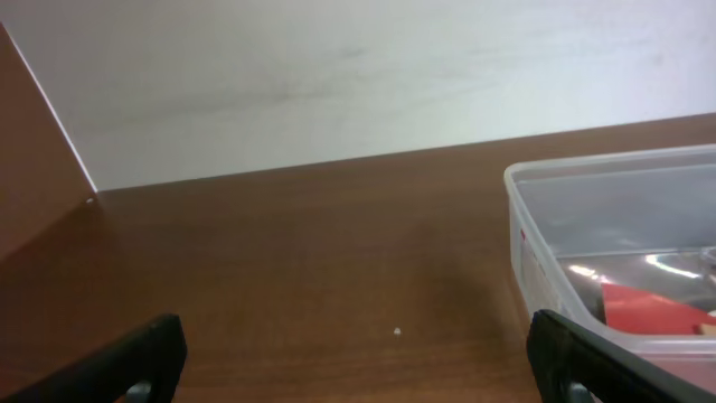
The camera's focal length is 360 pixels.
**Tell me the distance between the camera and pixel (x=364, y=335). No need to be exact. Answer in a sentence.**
The depth is 31 cm.

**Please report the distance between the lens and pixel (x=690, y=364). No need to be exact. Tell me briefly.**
16 cm from the camera.

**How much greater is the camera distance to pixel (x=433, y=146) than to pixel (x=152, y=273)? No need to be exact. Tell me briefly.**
19 cm more distance.

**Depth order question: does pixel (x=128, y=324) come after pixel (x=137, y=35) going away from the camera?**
No

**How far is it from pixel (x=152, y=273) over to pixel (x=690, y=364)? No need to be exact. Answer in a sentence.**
My estimate is 48 cm.

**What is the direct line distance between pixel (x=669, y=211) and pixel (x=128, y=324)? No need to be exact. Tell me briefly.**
Around 52 cm, point to point.

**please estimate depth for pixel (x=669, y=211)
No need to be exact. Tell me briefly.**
Estimated at 31 cm.

